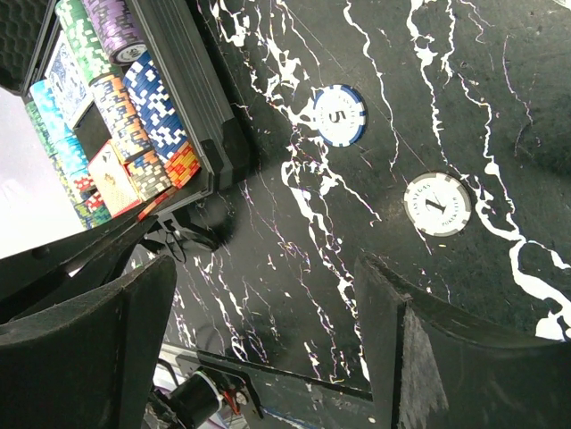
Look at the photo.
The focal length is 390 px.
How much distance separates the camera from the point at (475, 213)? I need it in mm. 219 mm.
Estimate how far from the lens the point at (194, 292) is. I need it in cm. 50.3 cm.
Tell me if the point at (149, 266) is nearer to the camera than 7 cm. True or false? False.
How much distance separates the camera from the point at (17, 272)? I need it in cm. 20.6 cm.
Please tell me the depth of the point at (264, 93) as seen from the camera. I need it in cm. 29.2 cm.
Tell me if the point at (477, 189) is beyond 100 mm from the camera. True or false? True.
